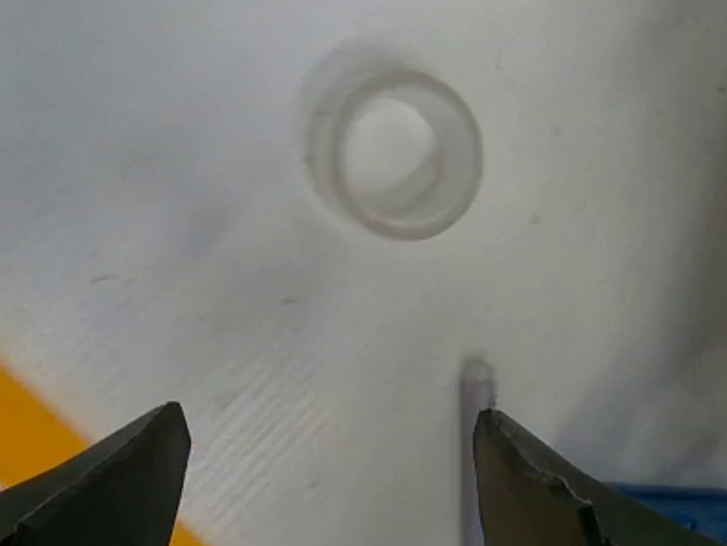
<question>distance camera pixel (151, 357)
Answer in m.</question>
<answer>0.217 m, roughly.</answer>
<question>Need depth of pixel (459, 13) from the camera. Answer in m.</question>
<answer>0.242 m from the camera.</answer>
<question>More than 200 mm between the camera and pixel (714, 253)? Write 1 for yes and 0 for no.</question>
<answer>1</answer>
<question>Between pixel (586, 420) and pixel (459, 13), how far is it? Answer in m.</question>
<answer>About 0.159 m, straight-line.</answer>
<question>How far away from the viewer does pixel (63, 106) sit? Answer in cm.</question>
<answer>20.0 cm.</answer>
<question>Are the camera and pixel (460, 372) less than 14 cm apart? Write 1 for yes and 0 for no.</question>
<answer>0</answer>
